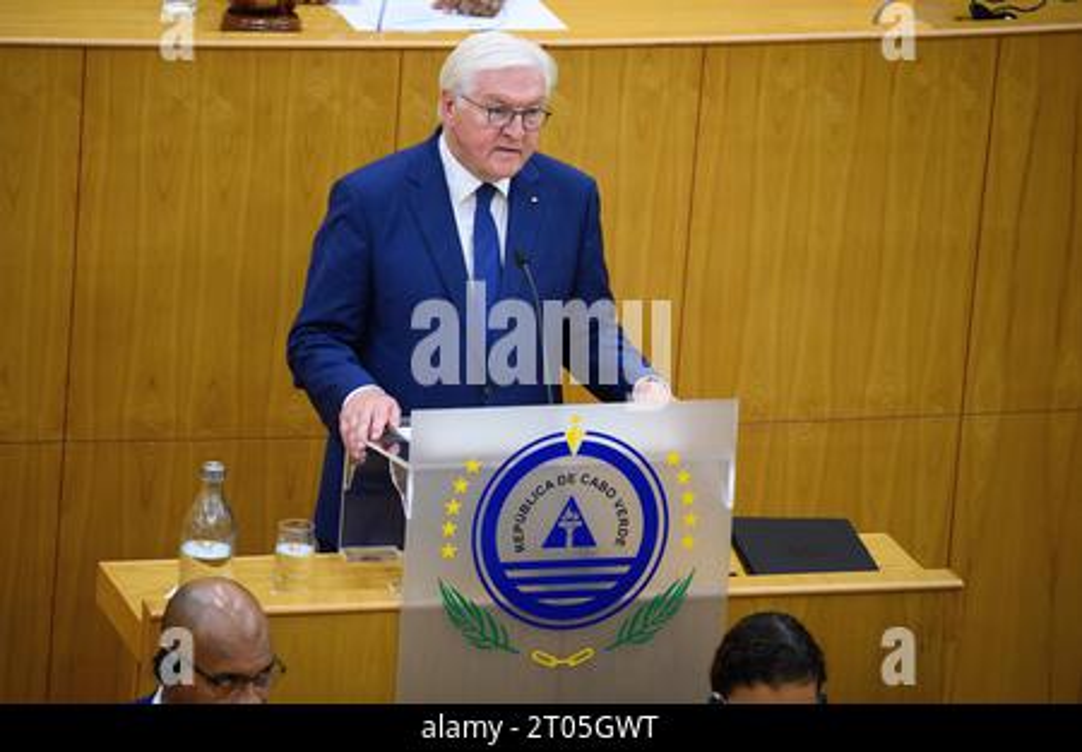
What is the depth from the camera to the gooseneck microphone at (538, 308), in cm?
1104.7
